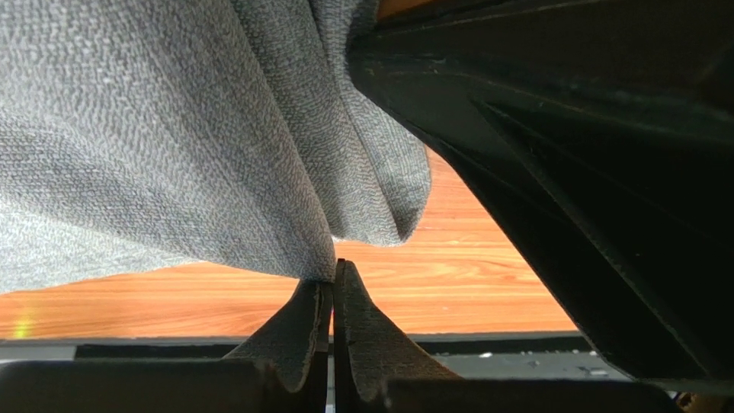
Find the distance between the napkin at x=68, y=98 and the camera. Use metres. Digits only.
0.084
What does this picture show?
It shows a grey cloth at the tips of your black gripper fingers above a wood-grain surface, with a large black shape on the right.
What's the range from the camera to pixel x=152, y=311? Use metres. Digits only.
0.235
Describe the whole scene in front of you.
A piece of grey woven fabric is bunched up over an orange-brown wood-grain surface, with one part of it drawn to a point at the tips of your dark gripper fingers. A large black object with angular edges fills the right side of the view. Beyond the edge of the wooden surface, along the bottom, there is a dark and greyish area.
Which is closer to where the photo was taken from, pixel x=142, y=90 or pixel x=154, y=261?
pixel x=142, y=90
Quick one: pixel x=66, y=295 or pixel x=585, y=257, which is farther out from the camera?
pixel x=66, y=295
